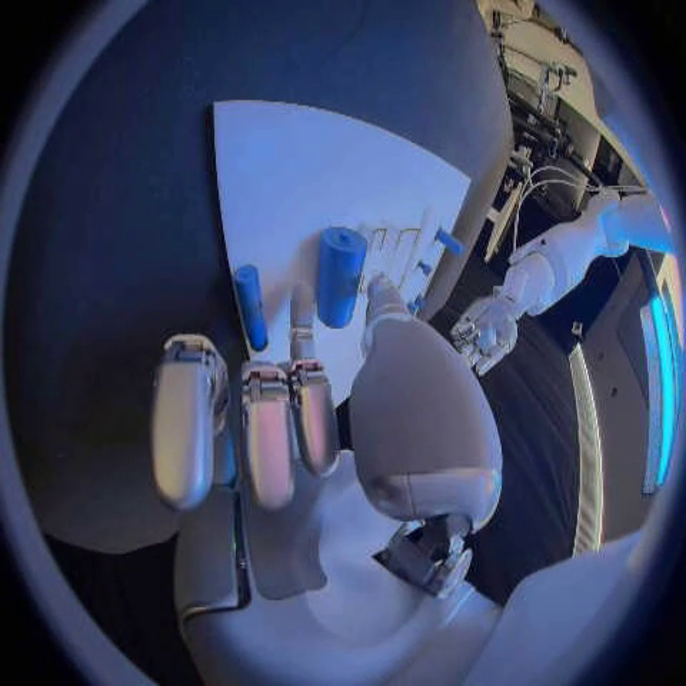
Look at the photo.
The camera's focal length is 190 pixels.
Find the real distance, not the image one, between the cylinder @ (342, 276) and the board @ (315, 187).
1: 3.0 inches
2: 2.0 inches
=> 2
Width of the cylinder @ (342, 276) please.
1: 2.4 inches
2: 1.2 inches
3: 0.6 inches
=> 2
I want to know how far the board @ (315, 187) is from the camera.
1: 4.2 inches
2: 8.0 inches
=> 1
